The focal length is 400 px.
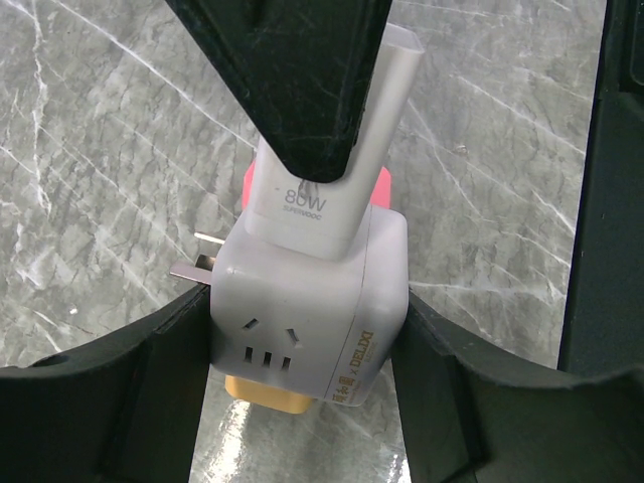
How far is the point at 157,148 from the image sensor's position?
0.822 feet

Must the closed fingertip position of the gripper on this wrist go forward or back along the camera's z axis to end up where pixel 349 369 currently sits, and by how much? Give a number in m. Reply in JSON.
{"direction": "back", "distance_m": 0.027}

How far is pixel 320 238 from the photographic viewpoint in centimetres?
10.6

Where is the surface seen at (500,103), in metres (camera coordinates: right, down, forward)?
(0.116, -0.091, 0.253)

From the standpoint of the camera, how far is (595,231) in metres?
0.22

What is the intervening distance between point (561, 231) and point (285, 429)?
186 millimetres

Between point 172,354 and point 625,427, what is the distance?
0.09 metres

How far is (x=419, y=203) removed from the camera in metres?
0.23

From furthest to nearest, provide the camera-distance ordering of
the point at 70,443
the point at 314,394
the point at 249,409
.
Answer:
the point at 249,409
the point at 314,394
the point at 70,443

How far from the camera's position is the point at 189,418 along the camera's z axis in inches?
4.43

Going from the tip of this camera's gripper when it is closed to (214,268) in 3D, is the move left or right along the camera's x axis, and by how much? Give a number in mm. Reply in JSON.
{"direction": "left", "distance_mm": 24}

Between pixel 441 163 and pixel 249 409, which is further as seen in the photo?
pixel 441 163

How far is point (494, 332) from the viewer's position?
0.674 feet

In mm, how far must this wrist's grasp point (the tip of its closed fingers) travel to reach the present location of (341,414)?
83

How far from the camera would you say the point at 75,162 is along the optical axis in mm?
249

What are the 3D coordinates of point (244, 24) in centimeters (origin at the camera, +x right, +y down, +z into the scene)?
(-1.4, -4.0, 7.0)

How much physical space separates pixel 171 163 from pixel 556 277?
0.24 meters

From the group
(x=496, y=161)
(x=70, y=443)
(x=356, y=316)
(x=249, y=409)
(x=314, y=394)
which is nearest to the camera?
(x=70, y=443)

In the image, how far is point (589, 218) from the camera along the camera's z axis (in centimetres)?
22.3

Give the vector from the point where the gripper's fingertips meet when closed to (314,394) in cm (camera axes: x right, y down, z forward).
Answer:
(0.4, 3.4, -1.5)

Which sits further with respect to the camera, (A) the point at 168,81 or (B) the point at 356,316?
(A) the point at 168,81

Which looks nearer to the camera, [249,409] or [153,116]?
[249,409]

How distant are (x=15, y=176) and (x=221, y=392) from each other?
0.630 feet

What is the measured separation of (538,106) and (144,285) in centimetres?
26.6

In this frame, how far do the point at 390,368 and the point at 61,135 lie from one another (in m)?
0.25

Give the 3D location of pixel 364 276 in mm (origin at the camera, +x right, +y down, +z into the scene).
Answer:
(13, 9, 113)

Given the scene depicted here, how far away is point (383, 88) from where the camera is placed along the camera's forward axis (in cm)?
8.3
